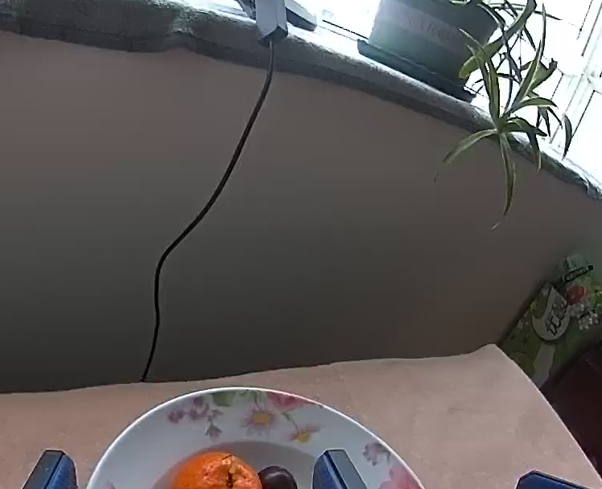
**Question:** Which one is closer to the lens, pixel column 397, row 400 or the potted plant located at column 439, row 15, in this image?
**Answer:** pixel column 397, row 400

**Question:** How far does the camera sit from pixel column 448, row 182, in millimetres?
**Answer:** 525 millimetres

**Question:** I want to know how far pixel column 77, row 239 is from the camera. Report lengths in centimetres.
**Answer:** 34 centimetres

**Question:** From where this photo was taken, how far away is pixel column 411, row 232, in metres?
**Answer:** 0.54 metres

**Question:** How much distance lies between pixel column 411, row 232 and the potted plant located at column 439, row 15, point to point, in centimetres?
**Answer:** 24 centimetres

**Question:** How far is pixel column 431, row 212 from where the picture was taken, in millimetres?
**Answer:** 539 millimetres

